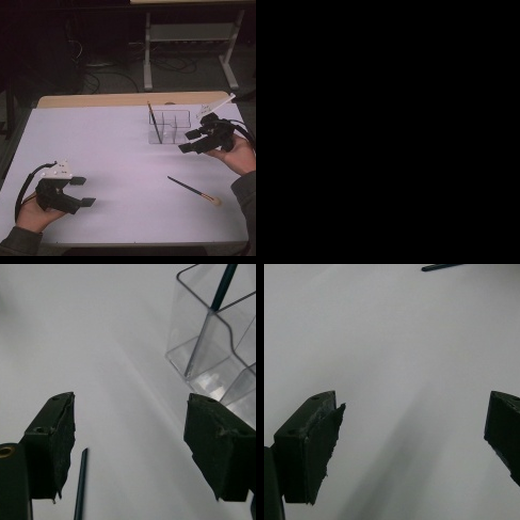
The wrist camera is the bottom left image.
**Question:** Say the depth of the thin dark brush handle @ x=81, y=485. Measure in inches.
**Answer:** 8.2 in

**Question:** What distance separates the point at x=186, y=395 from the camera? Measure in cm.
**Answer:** 24.5 cm

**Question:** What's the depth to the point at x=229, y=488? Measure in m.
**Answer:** 0.073 m

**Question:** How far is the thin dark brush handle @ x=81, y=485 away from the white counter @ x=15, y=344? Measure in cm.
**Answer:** 20.1 cm

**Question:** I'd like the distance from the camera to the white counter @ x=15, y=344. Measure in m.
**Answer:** 0.293 m

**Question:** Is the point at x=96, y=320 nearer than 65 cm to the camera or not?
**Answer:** yes

